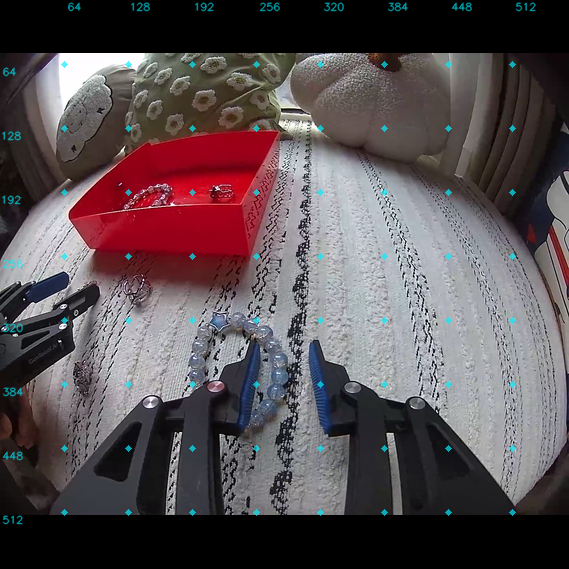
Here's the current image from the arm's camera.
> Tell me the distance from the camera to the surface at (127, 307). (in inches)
The depth is 5.7 in.
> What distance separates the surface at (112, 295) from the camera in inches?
Roughly 6.0 in from the viewpoint.
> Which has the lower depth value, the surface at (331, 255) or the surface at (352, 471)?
The surface at (352, 471) sits closer.
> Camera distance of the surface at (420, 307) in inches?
Somewhere near 5.9 in.
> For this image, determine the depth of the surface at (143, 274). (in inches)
6.5 in, roughly.
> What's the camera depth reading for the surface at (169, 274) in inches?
6.4 in or so.
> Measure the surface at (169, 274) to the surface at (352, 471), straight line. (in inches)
About 7.0 in.
